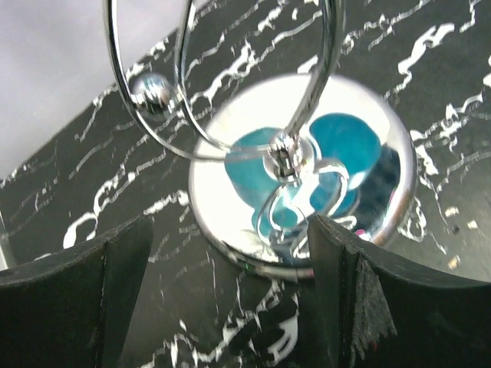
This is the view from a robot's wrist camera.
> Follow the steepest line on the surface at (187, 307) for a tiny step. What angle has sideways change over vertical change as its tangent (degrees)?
90°
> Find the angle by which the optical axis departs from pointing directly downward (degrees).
29°
